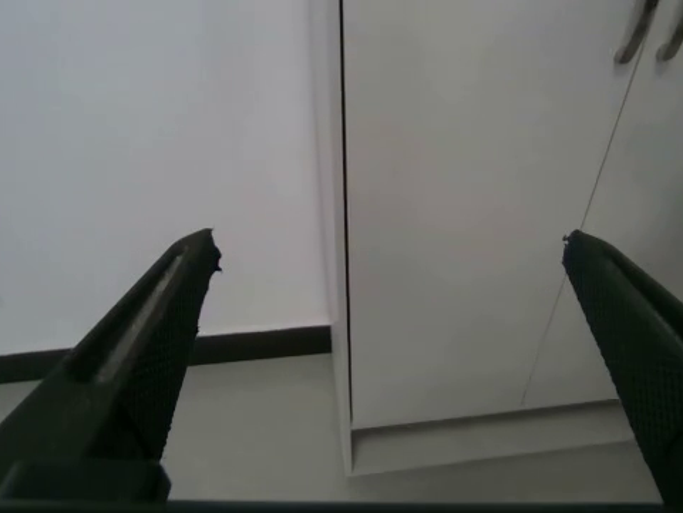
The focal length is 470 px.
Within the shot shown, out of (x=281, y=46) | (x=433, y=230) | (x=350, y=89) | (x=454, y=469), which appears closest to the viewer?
(x=350, y=89)

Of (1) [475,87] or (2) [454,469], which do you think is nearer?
(1) [475,87]

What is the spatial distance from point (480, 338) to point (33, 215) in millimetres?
576

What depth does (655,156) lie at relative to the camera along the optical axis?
1.258ft

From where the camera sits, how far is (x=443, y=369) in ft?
1.702

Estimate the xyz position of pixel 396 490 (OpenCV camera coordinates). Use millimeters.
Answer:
(76, 324, 631)

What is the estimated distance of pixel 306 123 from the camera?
0.578 metres

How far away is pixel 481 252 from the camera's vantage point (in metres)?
0.421

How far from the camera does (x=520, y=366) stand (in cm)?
54.1

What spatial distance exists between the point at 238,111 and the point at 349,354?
31.8 cm

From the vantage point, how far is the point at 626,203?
40.8 cm

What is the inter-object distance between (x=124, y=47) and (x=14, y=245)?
0.310 m

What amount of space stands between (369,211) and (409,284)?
0.091m

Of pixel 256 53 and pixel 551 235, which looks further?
pixel 256 53

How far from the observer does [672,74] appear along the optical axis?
13.59 inches

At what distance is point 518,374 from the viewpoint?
1.803 feet

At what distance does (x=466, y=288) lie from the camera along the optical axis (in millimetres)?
446

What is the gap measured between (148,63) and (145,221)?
20.2 centimetres

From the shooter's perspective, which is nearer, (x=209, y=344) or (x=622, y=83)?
(x=622, y=83)

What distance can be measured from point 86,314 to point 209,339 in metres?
0.182

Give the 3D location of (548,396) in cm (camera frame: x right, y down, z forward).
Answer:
(27.4, 18.6, 60.1)

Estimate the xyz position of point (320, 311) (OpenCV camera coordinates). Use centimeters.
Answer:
(-3.3, 8.7, 73.8)

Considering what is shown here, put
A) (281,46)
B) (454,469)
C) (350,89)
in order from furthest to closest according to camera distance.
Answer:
(454,469) → (281,46) → (350,89)
